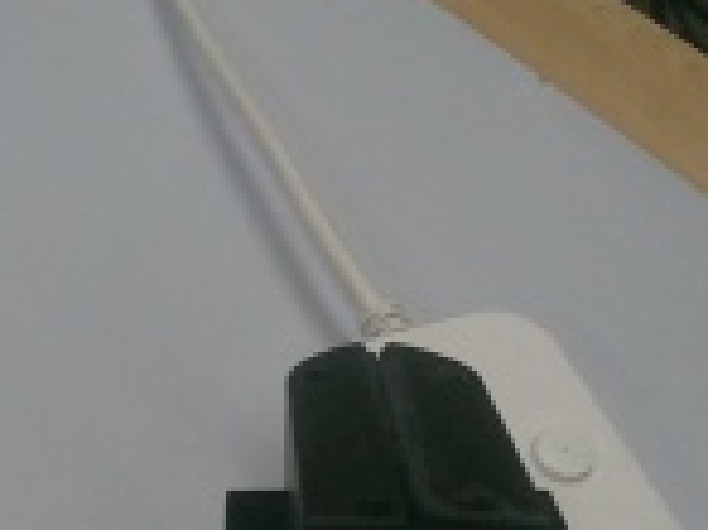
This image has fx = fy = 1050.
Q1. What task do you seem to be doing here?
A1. Handling a white corded device

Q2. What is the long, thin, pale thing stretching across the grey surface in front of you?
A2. It looks like a white cable or cord.

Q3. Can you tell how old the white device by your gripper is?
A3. No, I can't tell its age from this photo.

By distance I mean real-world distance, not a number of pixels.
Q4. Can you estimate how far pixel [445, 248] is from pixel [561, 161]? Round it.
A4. 6 cm

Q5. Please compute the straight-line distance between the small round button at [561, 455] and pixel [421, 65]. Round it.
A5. 18 cm

